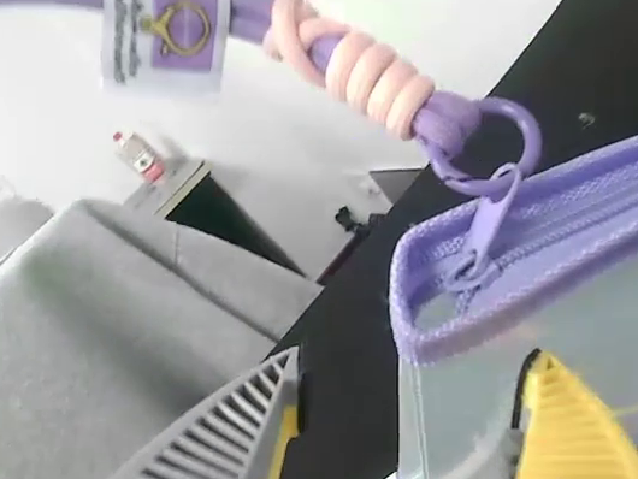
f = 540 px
i need the depth for the point at [582, 439]
Answer in a sentence.
The distance from the camera to the point at [582, 439] is 3.6 inches.

Along the viewing direction, how far away is the point at [585, 404]? Answer in a sentence.
The distance between the lens and the point at [585, 404] is 3.9 inches.

What's the distance from my viewpoint to the point at [184, 473]? Tell me briefly.
The point at [184, 473] sits 3.4 inches from the camera.

Distance, the point at [259, 475] to the point at [582, 460]? Answer in a sentence.
The distance of the point at [259, 475] from the point at [582, 460] is about 2.1 inches.

distance camera the point at [591, 454]
Answer in a sentence.
Judging by eye, the point at [591, 454] is 3.4 inches from the camera.

Guess how far the point at [582, 460] is from the lens. Answer in a sentence.
The distance between the lens and the point at [582, 460] is 3.4 inches.

How far away does the point at [612, 435] sit from the point where this was shot? Answer in a sentence.
The camera is separated from the point at [612, 435] by 3.5 inches.

dist the point at [585, 404] to the point at [591, 454]? Answer in a sentence.
A straight line from the point at [585, 404] to the point at [591, 454] would be 0.5 inches long.

